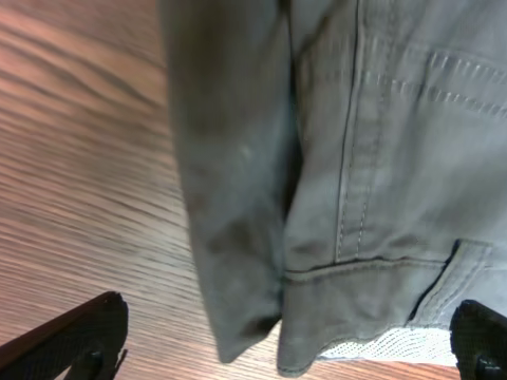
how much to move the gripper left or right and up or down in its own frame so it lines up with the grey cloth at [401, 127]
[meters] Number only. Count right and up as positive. (0.04, 0.04)
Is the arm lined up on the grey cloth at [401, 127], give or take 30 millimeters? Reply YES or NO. NO
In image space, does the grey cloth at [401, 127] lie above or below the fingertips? above
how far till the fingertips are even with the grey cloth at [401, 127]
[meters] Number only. 0.05
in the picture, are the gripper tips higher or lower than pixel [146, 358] higher
